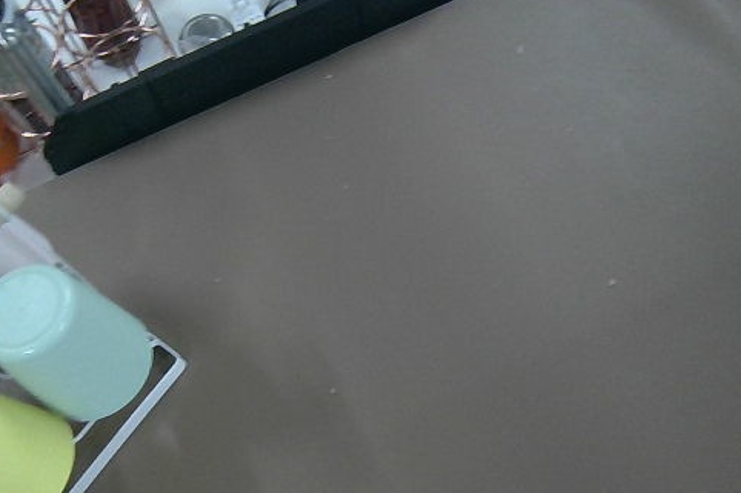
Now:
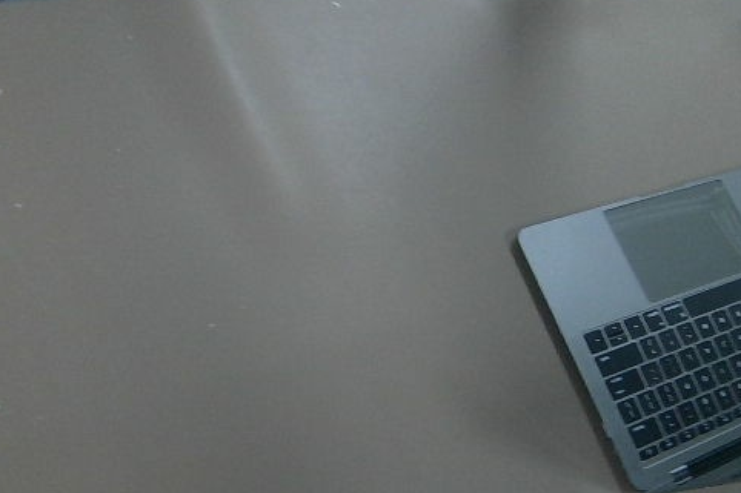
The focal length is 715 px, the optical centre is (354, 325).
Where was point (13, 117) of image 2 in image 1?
[537, 65]
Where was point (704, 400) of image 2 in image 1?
out of view
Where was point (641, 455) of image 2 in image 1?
out of view
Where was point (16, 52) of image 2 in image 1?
[520, 17]
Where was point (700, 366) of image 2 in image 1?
out of view
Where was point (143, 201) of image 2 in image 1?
[663, 103]
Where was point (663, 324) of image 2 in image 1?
out of view
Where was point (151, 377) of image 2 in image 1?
[723, 239]
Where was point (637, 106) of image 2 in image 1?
out of view
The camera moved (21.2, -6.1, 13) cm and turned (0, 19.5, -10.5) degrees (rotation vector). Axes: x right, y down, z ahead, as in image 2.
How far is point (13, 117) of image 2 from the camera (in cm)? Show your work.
Match in image 1: (537, 65)
Lens distortion: small
Without the rotation = (537, 65) rotated by (0, -19.5, 10.5) degrees = (333, 89)
Parallax in x = 333 - 13 = 320 px
Pixels from centre = 333 - 354 = -21 px
Depth = (focal length * move right - pixels from centre * move ahead) / parallax = (715 * 21.2 - (-21) * 13) / 320 = (15158 - (-273)) / 320 = 15431 / 320 = 48.2 cm
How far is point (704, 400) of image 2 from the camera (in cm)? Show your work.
Match in image 1: out of view, so can't triangulate
Depth: about 53.9 cm
